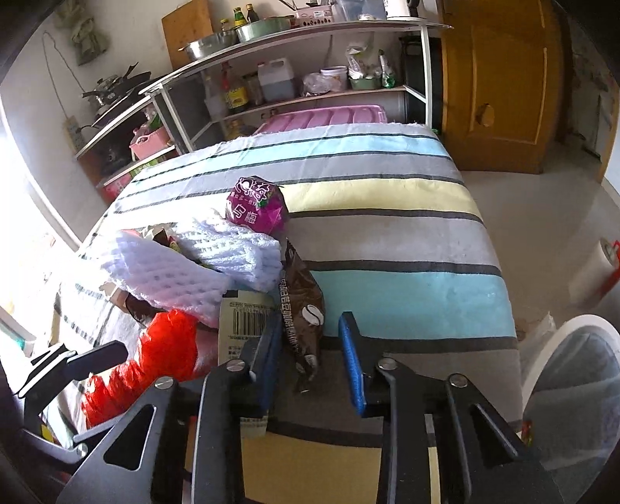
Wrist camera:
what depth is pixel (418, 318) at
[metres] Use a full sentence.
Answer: The z-distance from the camera to pixel (418, 318) is 0.121 m.
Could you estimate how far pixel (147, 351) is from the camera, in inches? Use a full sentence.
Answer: Along the camera's viewing axis, pixel (147, 351) is 3.7 in out.
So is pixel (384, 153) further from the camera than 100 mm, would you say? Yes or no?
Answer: Yes
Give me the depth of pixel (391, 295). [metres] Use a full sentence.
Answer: In this image, the depth of pixel (391, 295) is roughly 0.133 m.
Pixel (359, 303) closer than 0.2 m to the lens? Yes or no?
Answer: Yes
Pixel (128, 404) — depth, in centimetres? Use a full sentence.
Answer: In this image, the depth of pixel (128, 404) is roughly 7.7 cm.
